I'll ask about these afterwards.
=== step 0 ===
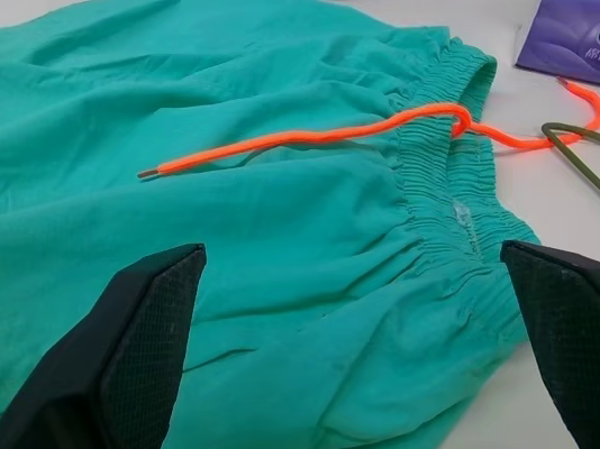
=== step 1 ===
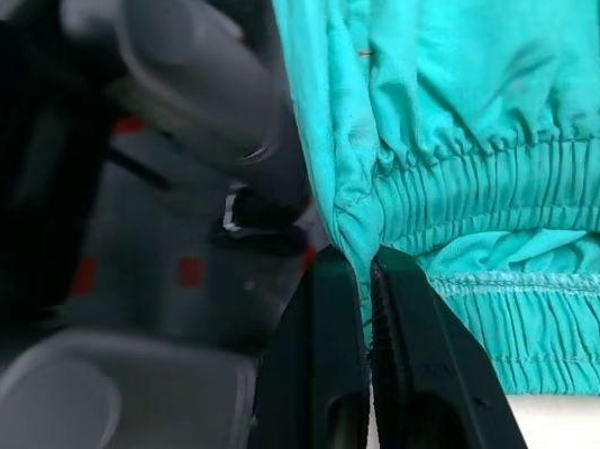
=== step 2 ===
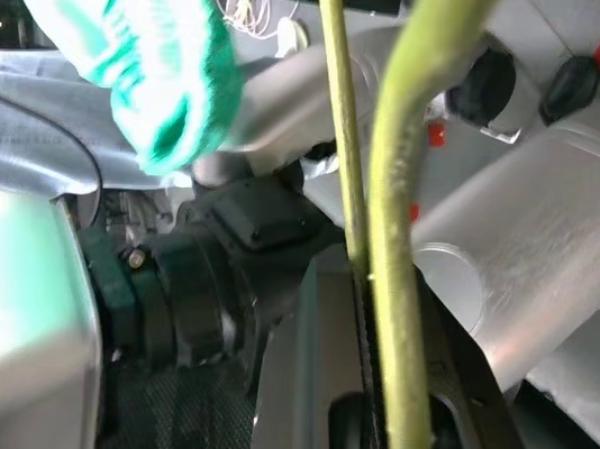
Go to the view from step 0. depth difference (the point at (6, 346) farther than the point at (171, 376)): 6.9 centimetres
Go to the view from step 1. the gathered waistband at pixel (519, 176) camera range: 10.3 centimetres
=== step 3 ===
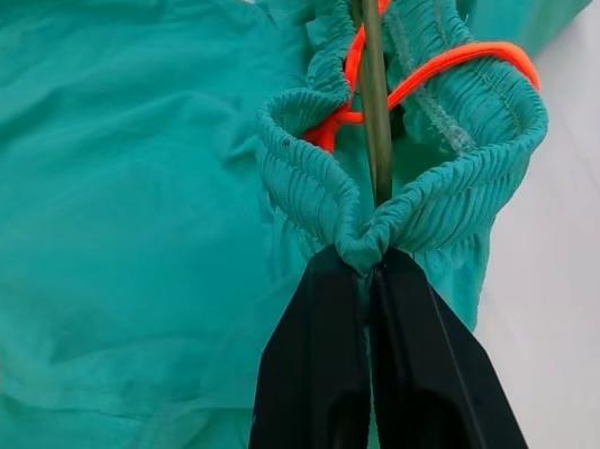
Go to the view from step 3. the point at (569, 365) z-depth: 24.9 centimetres
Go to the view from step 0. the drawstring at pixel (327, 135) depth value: 22.4 centimetres
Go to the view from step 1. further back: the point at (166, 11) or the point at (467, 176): the point at (166, 11)
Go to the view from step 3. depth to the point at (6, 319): 18.0 centimetres
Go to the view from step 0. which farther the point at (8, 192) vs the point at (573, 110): the point at (573, 110)
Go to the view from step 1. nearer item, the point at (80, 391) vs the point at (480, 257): the point at (480, 257)
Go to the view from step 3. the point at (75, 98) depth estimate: 20.9 centimetres
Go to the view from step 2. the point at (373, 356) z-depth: 7.0 centimetres
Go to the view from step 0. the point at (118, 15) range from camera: 33.5 centimetres
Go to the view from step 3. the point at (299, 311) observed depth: 7.3 centimetres
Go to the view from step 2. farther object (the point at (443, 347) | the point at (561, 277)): the point at (561, 277)
